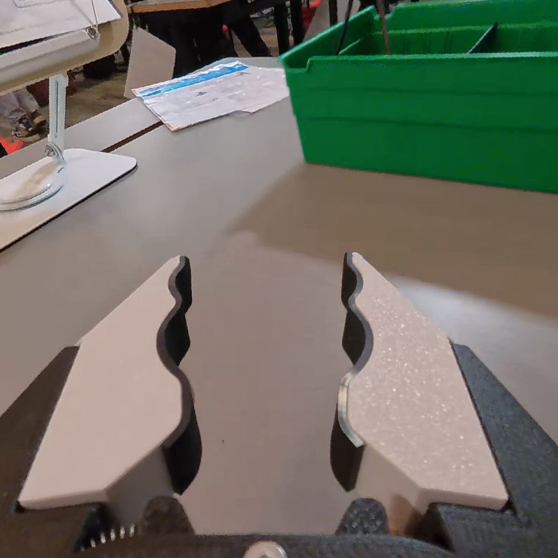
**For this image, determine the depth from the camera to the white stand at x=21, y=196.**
Approx. 44.1 cm

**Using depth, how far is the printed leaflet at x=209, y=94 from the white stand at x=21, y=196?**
Approx. 36.4 cm

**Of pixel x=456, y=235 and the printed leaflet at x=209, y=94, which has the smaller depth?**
Pixel x=456, y=235

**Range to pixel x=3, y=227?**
Approx. 41.0 cm

